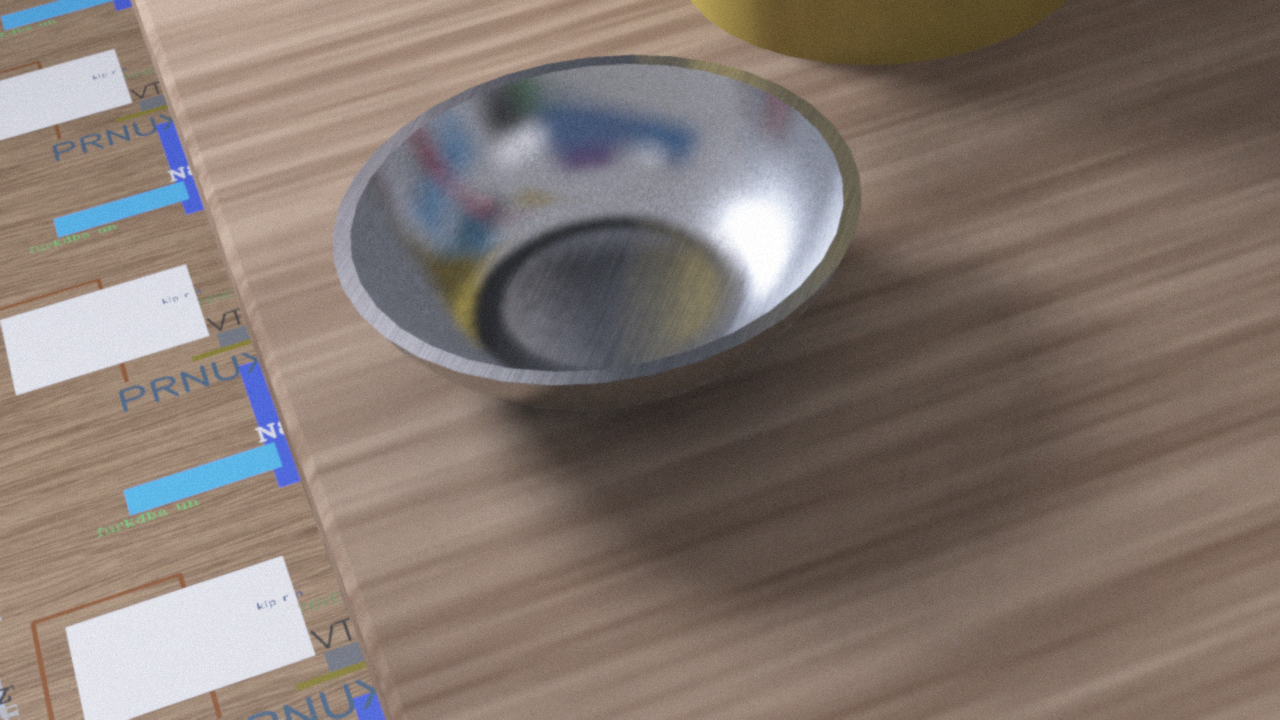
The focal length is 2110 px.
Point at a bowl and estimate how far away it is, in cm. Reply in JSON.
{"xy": [598, 229], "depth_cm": 38.0}
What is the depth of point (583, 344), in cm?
35.7
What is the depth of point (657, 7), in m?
0.44
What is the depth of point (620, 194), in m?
0.38
